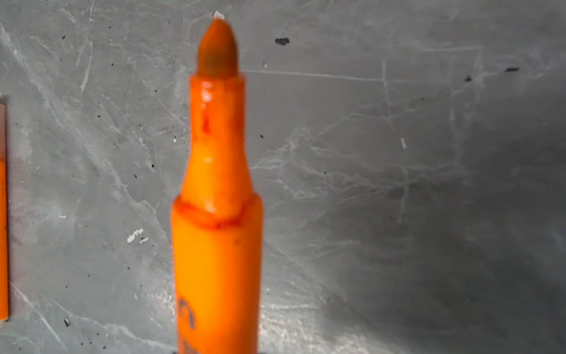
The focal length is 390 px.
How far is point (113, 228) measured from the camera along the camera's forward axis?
19.8 cm

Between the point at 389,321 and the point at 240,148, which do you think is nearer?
the point at 240,148

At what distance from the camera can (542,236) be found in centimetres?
14.7

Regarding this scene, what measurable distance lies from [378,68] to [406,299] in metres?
0.084

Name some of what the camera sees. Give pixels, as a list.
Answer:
- uncapped orange highlighter (217, 212)

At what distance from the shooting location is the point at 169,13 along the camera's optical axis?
0.188 m

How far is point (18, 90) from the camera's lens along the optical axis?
0.222 metres

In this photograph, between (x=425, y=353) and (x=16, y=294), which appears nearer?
(x=425, y=353)

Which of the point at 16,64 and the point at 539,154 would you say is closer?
the point at 539,154

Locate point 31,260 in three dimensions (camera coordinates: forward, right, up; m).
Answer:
(0.217, -0.155, -0.048)

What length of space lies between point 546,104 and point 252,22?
11.4 centimetres

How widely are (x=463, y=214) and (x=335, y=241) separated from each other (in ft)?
0.151

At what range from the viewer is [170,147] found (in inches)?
7.41

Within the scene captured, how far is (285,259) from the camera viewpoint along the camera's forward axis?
17.1 cm

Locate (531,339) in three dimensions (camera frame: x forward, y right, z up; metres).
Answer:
(0.148, 0.080, -0.050)

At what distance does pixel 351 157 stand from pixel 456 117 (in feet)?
0.127

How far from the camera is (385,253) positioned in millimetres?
161

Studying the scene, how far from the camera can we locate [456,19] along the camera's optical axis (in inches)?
6.02
